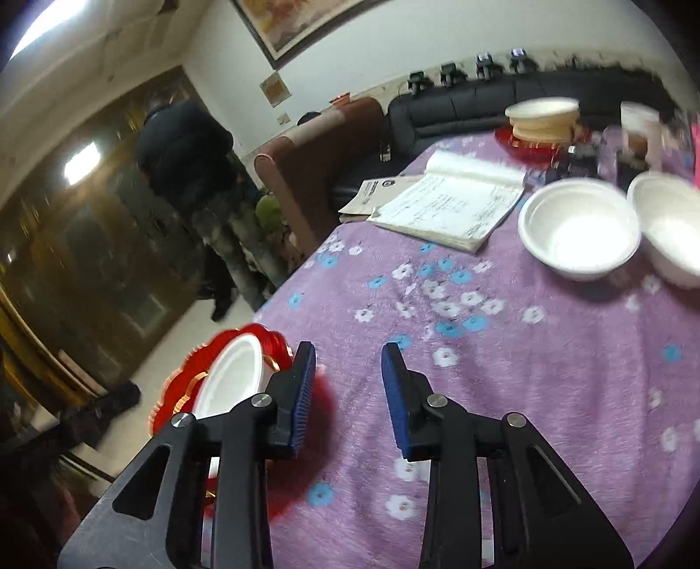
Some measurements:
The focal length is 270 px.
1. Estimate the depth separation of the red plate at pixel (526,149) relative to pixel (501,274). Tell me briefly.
Roughly 8.9 cm farther from the camera.
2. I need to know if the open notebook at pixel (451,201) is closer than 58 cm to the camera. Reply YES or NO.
YES
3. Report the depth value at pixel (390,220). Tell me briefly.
Approximately 36.6 cm.
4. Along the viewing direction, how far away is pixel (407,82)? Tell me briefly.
130.9 cm.
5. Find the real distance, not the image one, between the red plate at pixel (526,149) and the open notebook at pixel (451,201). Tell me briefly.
roughly 17.6 cm
